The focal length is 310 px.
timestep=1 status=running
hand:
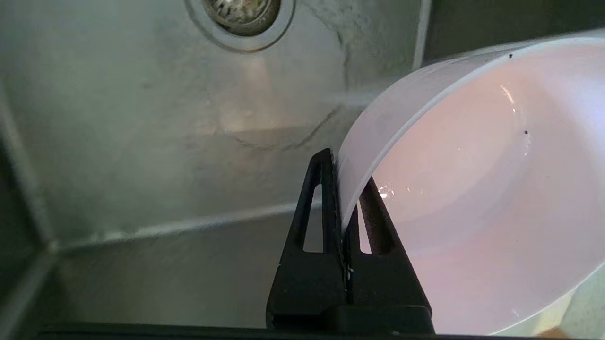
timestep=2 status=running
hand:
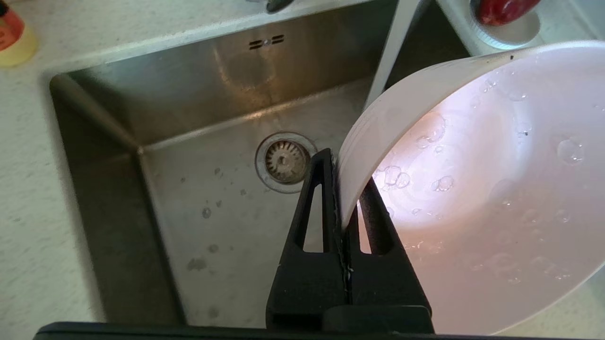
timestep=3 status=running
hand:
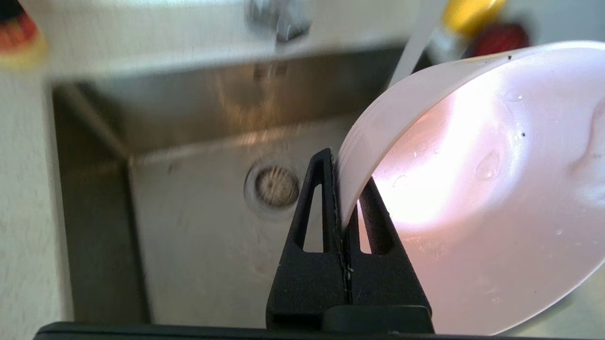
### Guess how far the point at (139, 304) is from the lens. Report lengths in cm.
44.0

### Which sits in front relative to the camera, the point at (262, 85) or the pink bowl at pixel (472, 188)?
pink bowl at pixel (472, 188)

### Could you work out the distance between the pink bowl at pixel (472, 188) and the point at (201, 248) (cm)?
44.4

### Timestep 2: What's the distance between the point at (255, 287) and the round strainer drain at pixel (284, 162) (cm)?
22.2

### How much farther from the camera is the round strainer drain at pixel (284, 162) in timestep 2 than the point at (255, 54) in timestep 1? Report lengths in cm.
20.9

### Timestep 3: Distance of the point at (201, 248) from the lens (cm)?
51.2

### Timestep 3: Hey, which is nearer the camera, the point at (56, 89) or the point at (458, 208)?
point at (458, 208)

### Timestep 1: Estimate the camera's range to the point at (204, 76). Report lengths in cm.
34.9

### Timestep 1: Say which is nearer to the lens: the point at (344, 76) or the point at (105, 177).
point at (105, 177)

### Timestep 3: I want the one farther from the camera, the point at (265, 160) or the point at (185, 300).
point at (265, 160)

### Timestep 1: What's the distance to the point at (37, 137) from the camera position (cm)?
31.1

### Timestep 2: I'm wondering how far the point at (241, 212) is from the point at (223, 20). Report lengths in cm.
30.0

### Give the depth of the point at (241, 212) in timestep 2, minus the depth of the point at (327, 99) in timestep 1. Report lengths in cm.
12.3

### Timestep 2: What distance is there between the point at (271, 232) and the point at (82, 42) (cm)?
36.7

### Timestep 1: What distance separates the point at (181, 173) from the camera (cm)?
37.0

